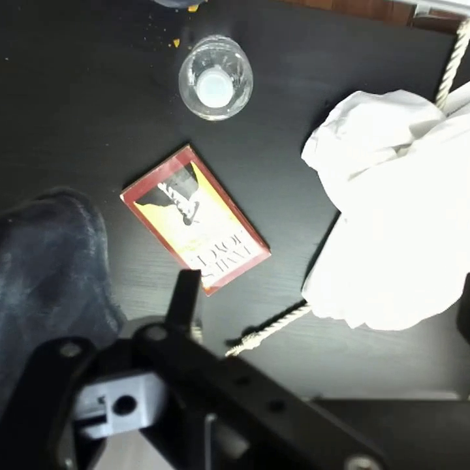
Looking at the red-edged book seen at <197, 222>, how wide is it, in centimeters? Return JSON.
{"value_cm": 11}
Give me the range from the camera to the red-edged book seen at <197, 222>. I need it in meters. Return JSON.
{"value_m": 0.64}
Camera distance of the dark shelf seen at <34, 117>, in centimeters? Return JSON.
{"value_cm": 58}
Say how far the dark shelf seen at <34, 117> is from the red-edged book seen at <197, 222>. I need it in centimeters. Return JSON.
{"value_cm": 24}
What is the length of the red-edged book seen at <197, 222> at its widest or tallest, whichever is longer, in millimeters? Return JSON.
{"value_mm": 193}
